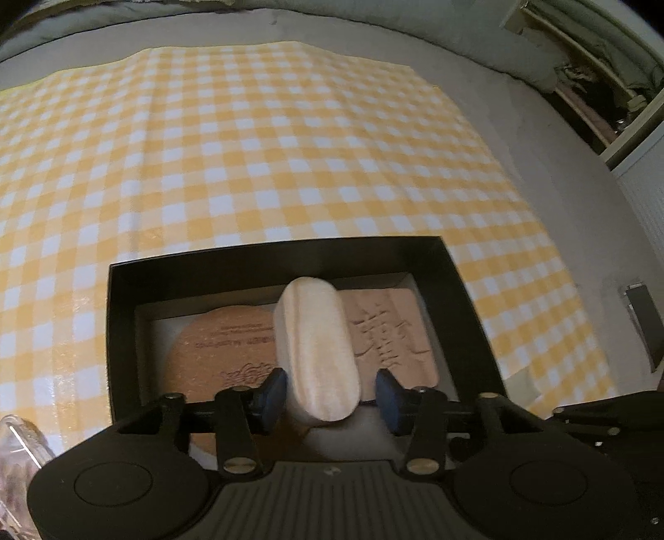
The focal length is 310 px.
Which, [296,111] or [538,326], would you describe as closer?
[538,326]

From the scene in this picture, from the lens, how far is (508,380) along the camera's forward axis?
23.6 cm

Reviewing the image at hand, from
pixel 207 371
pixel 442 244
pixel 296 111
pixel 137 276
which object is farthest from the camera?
pixel 296 111

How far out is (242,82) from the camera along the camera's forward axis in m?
0.320

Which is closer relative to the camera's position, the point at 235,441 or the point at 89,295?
the point at 235,441

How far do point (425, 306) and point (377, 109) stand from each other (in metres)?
0.318

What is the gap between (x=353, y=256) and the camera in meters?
0.189

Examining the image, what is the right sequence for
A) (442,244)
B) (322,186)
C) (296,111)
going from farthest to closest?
1. (296,111)
2. (322,186)
3. (442,244)

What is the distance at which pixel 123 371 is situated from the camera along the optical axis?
11.9 cm

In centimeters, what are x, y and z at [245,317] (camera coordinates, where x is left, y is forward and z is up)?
(5.4, 19.2, -1.0)

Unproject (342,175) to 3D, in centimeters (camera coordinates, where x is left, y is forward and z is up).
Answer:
(-1.2, 28.6, 12.3)

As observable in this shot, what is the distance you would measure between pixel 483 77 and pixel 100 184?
3.335ft

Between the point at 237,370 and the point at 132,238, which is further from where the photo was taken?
the point at 132,238

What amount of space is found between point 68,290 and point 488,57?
1299mm

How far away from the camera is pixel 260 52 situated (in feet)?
1.199

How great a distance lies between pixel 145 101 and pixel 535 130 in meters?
0.877

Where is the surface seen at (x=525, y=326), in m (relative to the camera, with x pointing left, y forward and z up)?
(-0.204, 0.278, -0.026)

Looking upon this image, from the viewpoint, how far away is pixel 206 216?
0.225 m

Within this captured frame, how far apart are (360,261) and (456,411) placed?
0.124 m

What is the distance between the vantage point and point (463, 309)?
18.2 centimetres

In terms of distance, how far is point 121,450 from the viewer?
0.056m

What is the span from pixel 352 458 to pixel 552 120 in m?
1.209

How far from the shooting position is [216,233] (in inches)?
8.70
